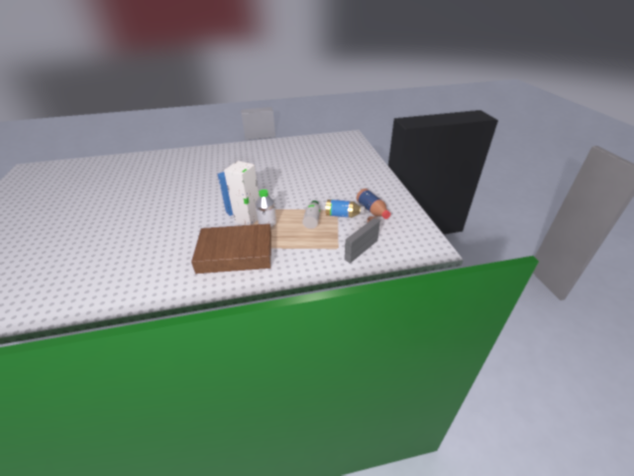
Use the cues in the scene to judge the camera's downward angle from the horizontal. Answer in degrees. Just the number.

39

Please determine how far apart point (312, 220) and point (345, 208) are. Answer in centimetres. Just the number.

13

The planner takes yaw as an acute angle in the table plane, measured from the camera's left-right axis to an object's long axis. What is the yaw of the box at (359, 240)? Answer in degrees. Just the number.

47

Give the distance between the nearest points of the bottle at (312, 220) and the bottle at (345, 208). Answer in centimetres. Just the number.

2

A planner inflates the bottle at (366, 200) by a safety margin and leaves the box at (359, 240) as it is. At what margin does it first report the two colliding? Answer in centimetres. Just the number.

9

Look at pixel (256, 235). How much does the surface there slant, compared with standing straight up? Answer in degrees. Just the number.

90

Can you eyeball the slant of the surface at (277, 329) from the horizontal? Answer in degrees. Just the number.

90

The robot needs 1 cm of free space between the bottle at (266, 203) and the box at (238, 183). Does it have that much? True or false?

true

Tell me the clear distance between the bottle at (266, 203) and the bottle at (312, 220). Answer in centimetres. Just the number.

9

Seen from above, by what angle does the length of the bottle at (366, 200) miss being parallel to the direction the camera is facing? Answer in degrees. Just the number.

28

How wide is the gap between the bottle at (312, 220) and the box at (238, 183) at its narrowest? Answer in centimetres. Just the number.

16

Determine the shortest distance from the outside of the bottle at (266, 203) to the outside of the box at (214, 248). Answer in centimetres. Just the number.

3

